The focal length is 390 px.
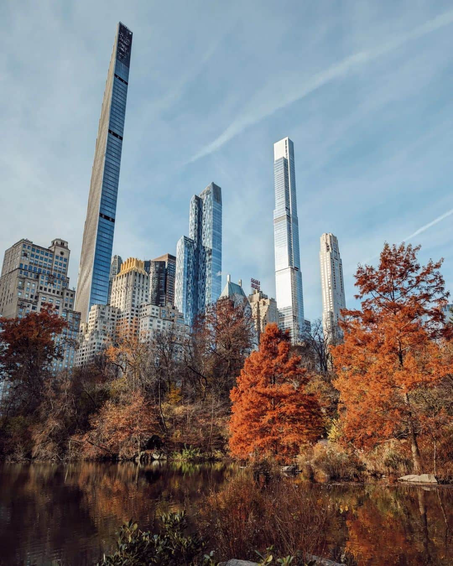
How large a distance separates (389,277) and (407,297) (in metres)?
1.32

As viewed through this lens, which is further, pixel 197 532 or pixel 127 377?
pixel 127 377

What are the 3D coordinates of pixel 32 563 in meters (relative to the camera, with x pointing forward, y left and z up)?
(9.13, 4.58, -6.64)

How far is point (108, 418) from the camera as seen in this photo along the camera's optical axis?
3300 centimetres

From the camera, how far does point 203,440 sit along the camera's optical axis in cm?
3469

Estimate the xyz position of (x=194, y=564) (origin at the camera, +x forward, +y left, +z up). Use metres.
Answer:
(7.18, 0.60, -5.24)

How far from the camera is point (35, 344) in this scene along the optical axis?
41.6 m

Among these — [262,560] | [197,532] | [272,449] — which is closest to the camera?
[262,560]

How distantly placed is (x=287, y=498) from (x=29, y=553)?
6728mm

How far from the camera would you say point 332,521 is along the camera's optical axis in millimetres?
11578

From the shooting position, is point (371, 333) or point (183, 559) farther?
point (371, 333)

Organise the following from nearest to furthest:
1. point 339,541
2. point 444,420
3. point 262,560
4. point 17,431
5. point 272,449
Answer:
point 262,560, point 339,541, point 444,420, point 272,449, point 17,431

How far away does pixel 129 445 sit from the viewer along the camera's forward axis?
108ft

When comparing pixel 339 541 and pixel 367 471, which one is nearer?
pixel 339 541

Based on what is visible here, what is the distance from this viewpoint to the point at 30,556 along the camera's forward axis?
9.58 m

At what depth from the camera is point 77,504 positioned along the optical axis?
15.4m

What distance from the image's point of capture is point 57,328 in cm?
4381

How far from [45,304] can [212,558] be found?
5080cm

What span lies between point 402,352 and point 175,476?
15.2 m

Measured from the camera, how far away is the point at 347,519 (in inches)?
472

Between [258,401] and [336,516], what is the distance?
33.8ft

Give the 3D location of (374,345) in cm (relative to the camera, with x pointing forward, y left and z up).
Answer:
(1920, -738, -310)

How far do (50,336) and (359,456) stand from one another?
34827 millimetres
